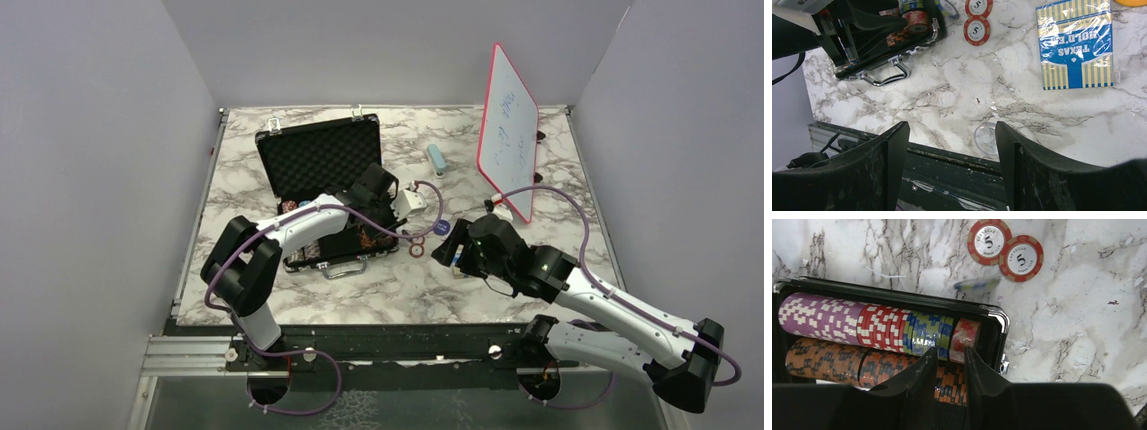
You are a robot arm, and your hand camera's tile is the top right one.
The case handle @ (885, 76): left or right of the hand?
Left.
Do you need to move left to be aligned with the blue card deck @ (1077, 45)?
No
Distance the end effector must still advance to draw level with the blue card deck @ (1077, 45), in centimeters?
About 8.8cm.
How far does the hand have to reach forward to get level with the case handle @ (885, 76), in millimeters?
Estimated 211mm.
